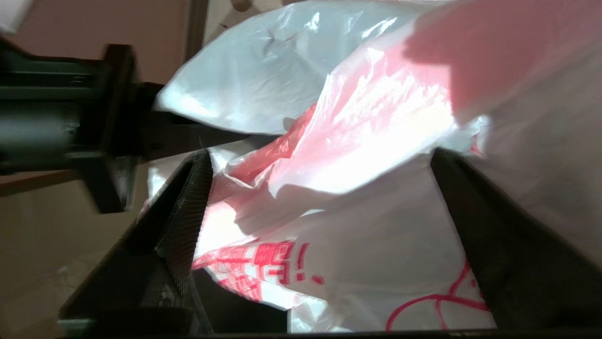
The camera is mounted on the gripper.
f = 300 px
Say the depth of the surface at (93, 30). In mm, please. About 443 mm from the camera.
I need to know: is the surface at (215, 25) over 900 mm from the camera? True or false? False.
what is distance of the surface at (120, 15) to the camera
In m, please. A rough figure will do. Close to 0.46 m.
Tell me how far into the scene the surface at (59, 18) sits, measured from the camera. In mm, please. Roughly 405 mm.
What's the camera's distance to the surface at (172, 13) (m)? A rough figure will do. About 0.51 m from the camera.
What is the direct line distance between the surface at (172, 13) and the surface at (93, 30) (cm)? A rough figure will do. It comes to 13 cm.
